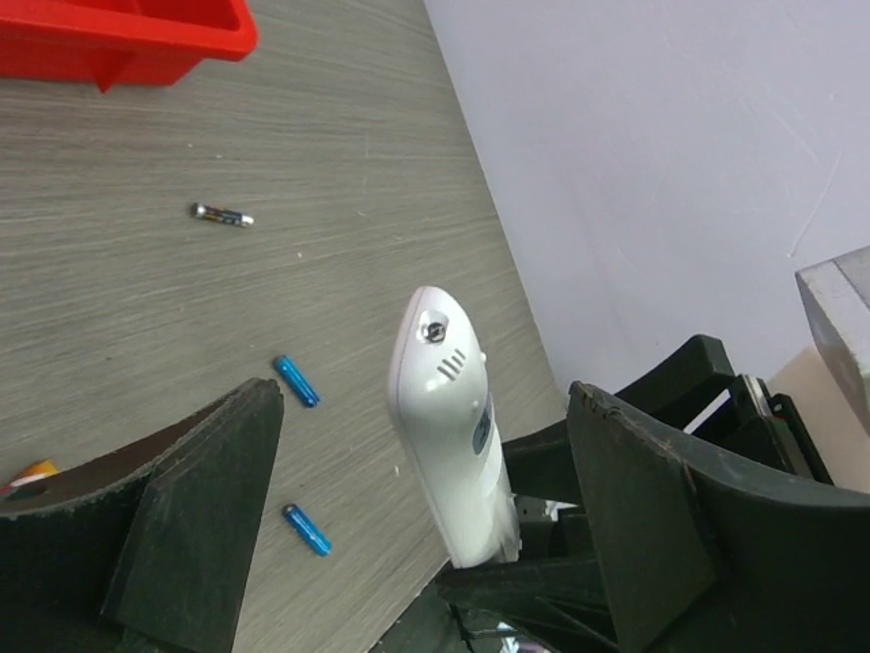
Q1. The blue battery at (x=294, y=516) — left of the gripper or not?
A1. yes

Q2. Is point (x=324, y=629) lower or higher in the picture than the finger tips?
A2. lower

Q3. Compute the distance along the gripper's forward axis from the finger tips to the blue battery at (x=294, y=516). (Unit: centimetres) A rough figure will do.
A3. 5 cm

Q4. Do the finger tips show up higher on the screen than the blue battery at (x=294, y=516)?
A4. yes

